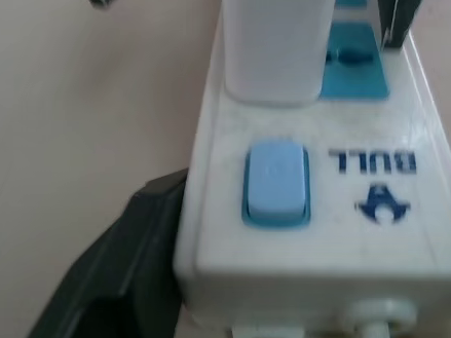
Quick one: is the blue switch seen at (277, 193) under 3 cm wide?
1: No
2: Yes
2
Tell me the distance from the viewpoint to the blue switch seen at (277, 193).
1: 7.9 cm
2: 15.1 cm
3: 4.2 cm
1
